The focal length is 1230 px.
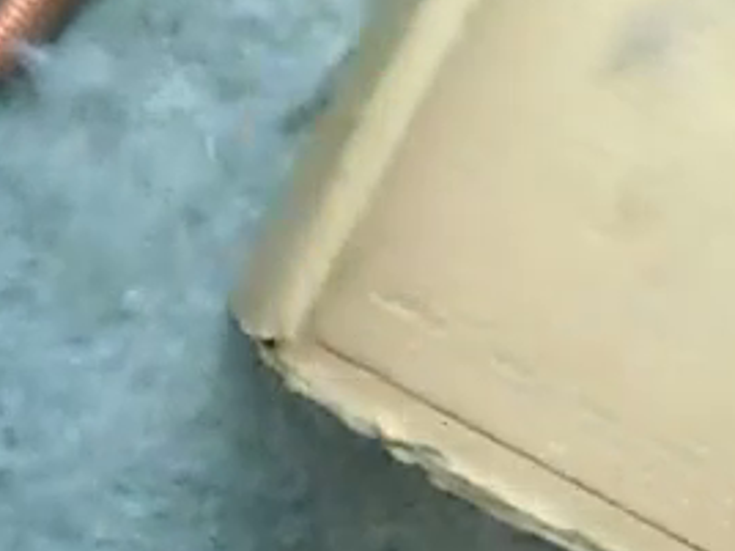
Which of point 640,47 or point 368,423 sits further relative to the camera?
point 640,47

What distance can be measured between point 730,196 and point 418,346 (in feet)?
0.168

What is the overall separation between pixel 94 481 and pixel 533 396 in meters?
0.068

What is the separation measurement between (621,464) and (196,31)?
9.1 cm

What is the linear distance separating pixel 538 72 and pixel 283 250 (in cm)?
6.3

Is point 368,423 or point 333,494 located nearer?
point 368,423

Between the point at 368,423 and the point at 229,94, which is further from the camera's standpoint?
the point at 229,94

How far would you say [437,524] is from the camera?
0.190m

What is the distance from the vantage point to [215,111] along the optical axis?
18.2 centimetres

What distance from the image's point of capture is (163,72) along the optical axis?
0.591 ft

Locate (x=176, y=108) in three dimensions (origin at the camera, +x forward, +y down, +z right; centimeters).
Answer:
(18.1, -2.4, -2.8)

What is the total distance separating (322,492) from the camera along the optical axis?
0.186m

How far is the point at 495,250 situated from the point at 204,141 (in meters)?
0.046

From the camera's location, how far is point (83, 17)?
0.583 ft

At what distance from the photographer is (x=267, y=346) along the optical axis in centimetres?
13.4

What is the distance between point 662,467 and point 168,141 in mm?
90

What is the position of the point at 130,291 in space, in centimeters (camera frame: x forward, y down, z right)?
(18.0, 0.2, -3.5)

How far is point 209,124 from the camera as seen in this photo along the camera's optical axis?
0.182 m

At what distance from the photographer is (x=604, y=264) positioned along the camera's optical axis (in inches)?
7.55

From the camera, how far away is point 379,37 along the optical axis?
15.9 centimetres

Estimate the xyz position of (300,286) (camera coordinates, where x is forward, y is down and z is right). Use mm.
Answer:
(132, 1, -7)
